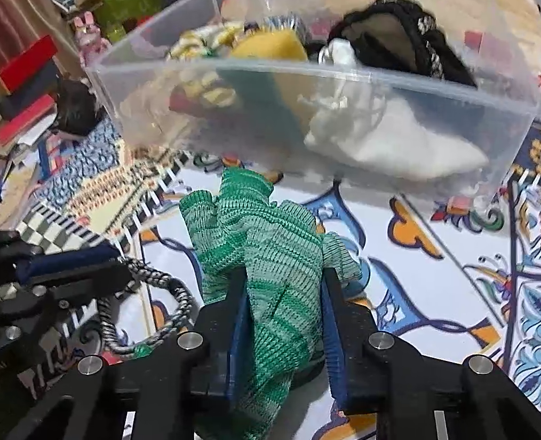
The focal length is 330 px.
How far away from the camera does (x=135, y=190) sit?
21.0 centimetres

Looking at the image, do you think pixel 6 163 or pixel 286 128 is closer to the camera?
pixel 286 128

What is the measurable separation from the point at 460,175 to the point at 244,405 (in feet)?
0.444

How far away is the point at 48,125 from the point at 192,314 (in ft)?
2.836

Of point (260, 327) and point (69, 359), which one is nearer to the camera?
point (260, 327)

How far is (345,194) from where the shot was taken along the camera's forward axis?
177 millimetres

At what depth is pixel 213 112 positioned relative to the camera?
0.173m

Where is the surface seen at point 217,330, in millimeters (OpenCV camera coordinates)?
(-14, 30, 85)

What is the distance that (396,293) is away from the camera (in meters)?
0.138

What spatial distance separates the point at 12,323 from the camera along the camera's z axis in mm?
103

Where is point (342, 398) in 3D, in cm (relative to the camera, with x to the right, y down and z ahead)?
(1.7, 4.2, 6.9)

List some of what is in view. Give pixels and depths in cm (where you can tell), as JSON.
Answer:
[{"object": "clear plastic bin", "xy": [130, 101]}, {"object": "green knitted glove", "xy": [275, 251], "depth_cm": 10.9}, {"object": "white cloth", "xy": [397, 144], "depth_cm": 14.1}]

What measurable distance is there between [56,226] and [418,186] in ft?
0.785

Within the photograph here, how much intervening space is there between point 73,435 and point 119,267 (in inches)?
4.54

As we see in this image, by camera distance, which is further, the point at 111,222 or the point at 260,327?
the point at 111,222

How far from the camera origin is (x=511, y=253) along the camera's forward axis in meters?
0.135

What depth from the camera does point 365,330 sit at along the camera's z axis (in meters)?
0.085

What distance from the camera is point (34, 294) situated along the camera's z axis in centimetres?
11.7
